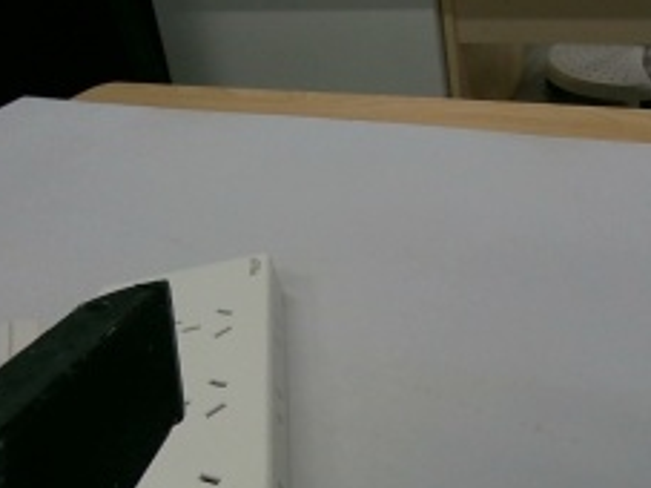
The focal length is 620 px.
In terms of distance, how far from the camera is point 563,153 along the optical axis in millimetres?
385

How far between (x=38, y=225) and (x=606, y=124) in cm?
40.4

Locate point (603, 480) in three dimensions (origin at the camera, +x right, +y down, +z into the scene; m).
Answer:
(0.094, 0.080, 0.198)

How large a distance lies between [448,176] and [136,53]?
1243 millimetres

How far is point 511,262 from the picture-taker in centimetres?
30.5

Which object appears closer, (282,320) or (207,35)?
(282,320)

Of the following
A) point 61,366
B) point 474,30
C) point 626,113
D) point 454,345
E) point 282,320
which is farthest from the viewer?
point 474,30

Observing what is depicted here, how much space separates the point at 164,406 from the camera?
91 mm

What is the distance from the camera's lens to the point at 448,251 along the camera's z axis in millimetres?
324

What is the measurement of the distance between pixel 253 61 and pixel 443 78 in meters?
0.489

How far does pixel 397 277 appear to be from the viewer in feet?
1.032

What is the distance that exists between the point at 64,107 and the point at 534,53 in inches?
63.33

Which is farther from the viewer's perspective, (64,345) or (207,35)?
(207,35)

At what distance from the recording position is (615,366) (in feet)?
0.774

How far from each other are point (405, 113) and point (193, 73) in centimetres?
131.2

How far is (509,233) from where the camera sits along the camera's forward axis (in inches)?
12.81

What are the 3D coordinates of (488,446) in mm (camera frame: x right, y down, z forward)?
(60, 74, 220)

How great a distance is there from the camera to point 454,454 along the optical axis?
221 mm

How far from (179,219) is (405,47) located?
1.181m

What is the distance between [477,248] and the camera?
320 millimetres

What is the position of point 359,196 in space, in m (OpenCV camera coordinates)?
(0.023, -0.029, 0.390)

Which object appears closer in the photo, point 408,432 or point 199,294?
point 408,432

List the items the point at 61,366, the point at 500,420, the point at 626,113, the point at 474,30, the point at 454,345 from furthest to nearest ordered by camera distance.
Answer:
the point at 474,30, the point at 626,113, the point at 454,345, the point at 500,420, the point at 61,366
